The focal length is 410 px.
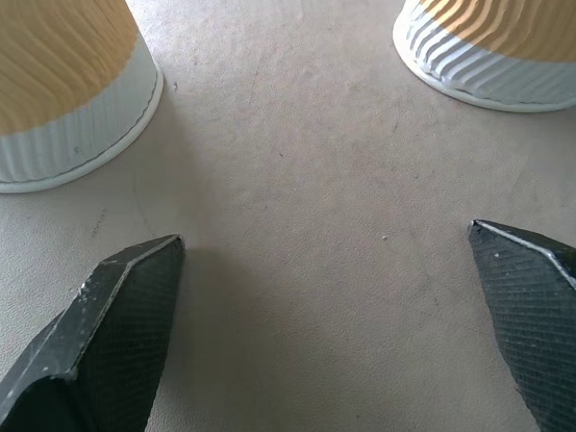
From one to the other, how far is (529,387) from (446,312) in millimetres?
23

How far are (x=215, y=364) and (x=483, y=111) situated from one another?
0.109 m

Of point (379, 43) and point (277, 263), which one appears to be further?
point (379, 43)

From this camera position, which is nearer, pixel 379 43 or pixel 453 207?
pixel 453 207

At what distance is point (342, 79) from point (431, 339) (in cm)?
8.7

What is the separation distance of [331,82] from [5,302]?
0.111m

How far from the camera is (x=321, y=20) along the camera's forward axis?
15.2 cm

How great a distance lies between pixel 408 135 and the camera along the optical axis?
122 mm

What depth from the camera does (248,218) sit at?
108 millimetres

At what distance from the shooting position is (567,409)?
0.209 feet

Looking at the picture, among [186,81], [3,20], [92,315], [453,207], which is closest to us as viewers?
[92,315]

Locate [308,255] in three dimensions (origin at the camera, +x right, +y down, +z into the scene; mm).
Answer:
(5, 10, 102)

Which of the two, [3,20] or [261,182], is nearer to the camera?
[3,20]

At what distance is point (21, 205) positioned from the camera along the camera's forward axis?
11.1 centimetres

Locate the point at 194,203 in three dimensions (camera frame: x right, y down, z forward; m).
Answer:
(-0.025, -0.003, 0.111)

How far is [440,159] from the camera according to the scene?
0.385 feet

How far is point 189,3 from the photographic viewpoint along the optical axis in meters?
0.161

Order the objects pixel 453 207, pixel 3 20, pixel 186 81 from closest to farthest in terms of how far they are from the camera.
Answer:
pixel 3 20 < pixel 453 207 < pixel 186 81

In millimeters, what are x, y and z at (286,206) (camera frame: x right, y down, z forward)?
(0, -2, 110)

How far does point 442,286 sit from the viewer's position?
0.320 feet

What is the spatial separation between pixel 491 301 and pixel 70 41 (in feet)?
0.363

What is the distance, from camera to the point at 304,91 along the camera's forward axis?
13.2 centimetres

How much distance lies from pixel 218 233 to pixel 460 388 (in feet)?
0.221
